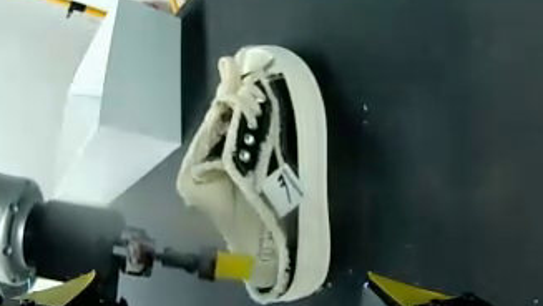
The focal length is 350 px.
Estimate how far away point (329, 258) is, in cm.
29.3
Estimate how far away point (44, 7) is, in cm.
175.2
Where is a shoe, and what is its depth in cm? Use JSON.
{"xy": [256, 158], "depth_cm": 29.2}
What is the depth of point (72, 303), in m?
0.086
